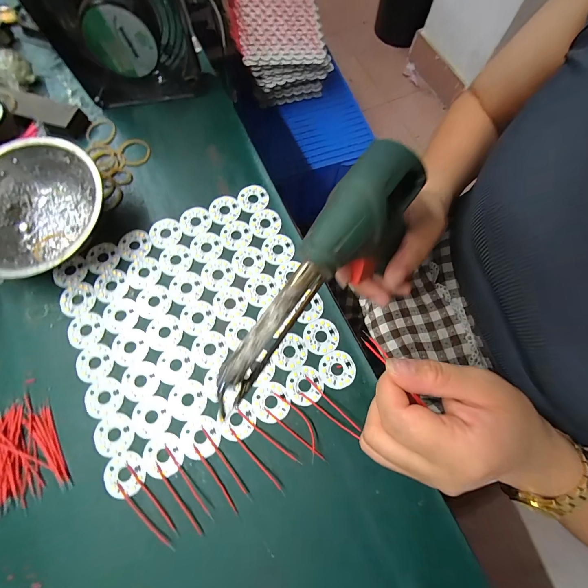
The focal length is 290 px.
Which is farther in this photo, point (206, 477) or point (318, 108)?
point (318, 108)

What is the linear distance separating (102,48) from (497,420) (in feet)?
1.40

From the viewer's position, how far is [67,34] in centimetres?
26.2

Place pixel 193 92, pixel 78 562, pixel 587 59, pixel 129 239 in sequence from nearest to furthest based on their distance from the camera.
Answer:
pixel 587 59
pixel 78 562
pixel 129 239
pixel 193 92

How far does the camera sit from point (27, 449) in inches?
8.84

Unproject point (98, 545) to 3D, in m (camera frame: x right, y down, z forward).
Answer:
(-0.143, 0.183, 0.209)

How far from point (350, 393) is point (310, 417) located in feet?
0.13

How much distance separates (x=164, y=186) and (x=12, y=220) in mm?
142

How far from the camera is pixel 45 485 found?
21.9 centimetres

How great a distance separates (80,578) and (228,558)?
4.08 inches

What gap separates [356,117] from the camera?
926mm

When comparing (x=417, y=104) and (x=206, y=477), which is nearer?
(x=206, y=477)

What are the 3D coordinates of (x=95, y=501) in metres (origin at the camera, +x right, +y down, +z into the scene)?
(-0.150, 0.157, 0.217)

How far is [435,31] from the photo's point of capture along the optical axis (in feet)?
4.00

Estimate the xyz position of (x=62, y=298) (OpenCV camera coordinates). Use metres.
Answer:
(-0.210, 0.004, 0.261)

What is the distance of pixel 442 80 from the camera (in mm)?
1246

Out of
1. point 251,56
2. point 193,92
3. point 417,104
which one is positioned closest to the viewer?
point 193,92

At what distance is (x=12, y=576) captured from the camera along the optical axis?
0.667ft

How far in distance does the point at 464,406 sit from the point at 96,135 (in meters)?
0.42

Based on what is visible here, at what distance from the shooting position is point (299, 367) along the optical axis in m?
0.25

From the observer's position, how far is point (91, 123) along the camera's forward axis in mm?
317

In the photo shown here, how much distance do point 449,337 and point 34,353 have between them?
38.2 centimetres
